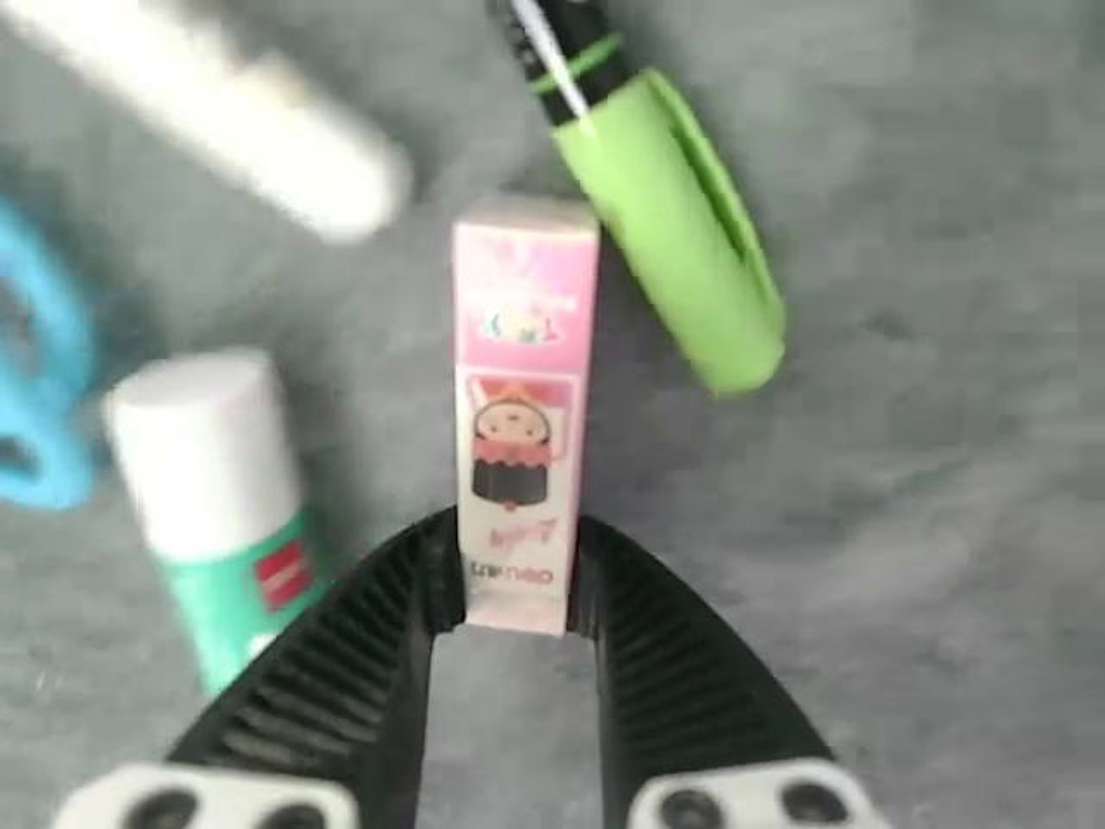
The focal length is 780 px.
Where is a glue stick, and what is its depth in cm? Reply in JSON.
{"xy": [216, 486], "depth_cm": 10.9}
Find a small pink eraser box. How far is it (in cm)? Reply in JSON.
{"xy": [522, 468], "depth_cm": 10.6}
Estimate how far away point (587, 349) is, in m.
0.09
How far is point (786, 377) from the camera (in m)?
0.11
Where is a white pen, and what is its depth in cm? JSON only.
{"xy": [209, 113], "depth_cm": 9.2}
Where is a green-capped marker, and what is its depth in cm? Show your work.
Position in the image: (682, 227)
Opposite edges: (596, 212), (711, 141)
Apparent span = √((711 − 596)² + (212 − 141)²) = 135 px
True span ≈ 1.7 cm
Depth = focal length × true span ÷ apparent span = 780 × 1.7 ÷ 135 = 9.8 cm
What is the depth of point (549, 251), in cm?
8.8
